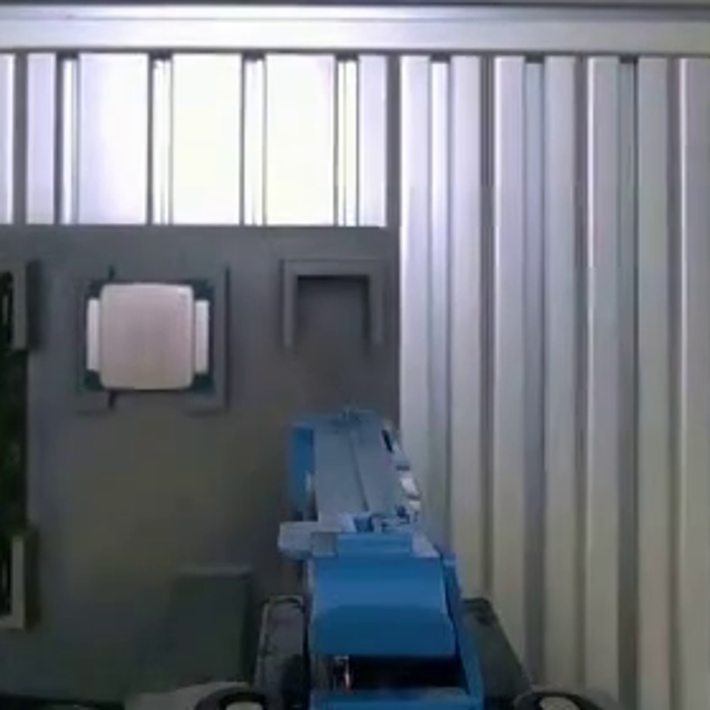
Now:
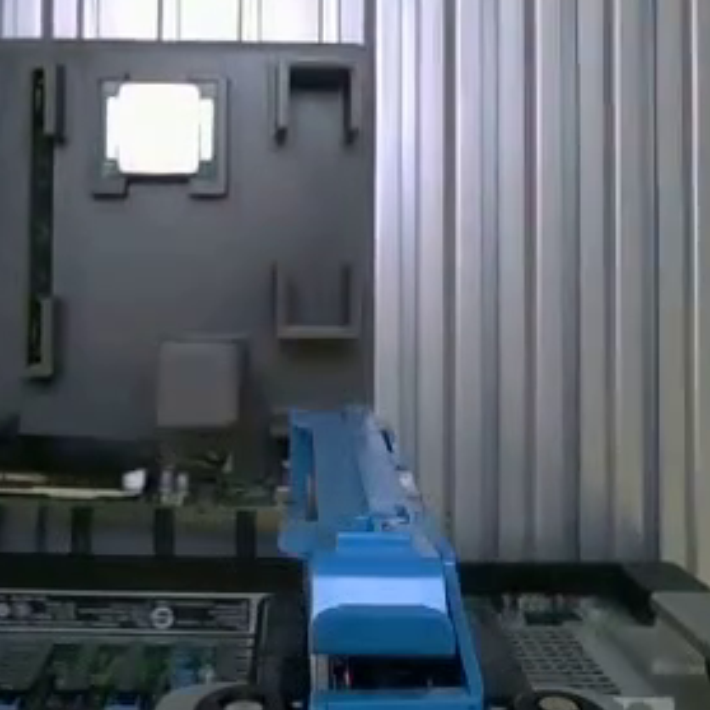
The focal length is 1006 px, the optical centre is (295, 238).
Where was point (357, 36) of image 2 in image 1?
[378, 213]
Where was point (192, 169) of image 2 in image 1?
[185, 383]
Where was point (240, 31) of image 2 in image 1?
[242, 208]
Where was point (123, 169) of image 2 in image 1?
[105, 383]
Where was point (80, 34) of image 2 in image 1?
[57, 216]
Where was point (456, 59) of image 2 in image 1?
[495, 240]
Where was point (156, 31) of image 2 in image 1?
[146, 208]
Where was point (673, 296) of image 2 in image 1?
out of view
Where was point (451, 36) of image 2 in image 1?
[489, 212]
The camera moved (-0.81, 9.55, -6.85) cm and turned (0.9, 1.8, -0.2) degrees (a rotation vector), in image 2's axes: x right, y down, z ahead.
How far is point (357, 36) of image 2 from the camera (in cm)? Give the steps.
Same point in image 1: (378, 213)
Lens distortion: small
Without the rotation = (378, 213) rotated by (-0.9, -1.8, 0.2) degrees = (346, 229)
Parallax in y = 229 - 36 = 193 px
Pixels from centre = 229 - 238 = -9 px
Depth = (focal length · move down - pixels from centre · move ahead) / parallax = (1006 · 9.55 - (-9) · (-6.85)) / 193 = (9607.3 - 61.65) / 193 = 9545.65 / 193 = 49.5 cm
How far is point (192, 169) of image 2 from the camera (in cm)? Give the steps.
Same point in image 1: (185, 383)
Lens distortion: small
Without the rotation = (185, 383) rotated by (-0.9, -1.8, 0.2) degrees = (152, 399)
Parallax in y = 399 - 169 = 230 px
Pixels from centre = 399 - 238 = 161 px
Depth = (focal length · move down - pixels from centre · move ahead) / parallax = (1006 · 9.55 - 161 · (-6.85)) / 230 = (9607.3 - (-1102.85)) / 230 = 10710.15 / 230 = 46.6 cm
